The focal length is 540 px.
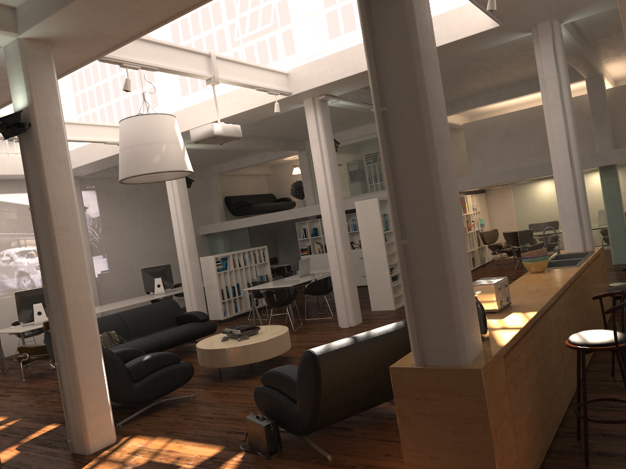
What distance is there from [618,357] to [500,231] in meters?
15.8

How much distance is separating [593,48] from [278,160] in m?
13.7

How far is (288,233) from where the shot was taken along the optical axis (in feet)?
83.0

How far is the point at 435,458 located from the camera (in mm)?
3847

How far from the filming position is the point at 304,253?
1944cm

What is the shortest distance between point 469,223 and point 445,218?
1523 centimetres

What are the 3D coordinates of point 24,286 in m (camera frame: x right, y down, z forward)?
(-8.42, 1.52, 15.80)

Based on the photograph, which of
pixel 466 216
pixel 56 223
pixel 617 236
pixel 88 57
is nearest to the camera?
pixel 56 223

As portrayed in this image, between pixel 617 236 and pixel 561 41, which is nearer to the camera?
pixel 561 41

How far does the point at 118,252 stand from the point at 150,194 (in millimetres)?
2608

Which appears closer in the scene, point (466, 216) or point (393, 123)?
point (393, 123)

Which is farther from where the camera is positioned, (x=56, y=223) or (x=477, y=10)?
(x=477, y=10)

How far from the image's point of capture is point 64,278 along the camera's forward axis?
6.43 metres

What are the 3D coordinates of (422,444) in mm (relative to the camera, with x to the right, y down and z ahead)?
(783, 1507, 3891)

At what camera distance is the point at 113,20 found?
20.6ft

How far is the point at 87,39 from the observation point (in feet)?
22.1

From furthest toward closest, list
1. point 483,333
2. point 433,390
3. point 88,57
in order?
1. point 88,57
2. point 483,333
3. point 433,390

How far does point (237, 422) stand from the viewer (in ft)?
22.2

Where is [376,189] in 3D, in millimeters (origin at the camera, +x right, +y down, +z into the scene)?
(2136, -1517, 18297)

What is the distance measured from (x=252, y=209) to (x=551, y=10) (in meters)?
15.2

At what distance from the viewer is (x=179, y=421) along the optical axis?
283 inches

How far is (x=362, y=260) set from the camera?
59.5 ft

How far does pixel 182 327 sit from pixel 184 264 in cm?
314
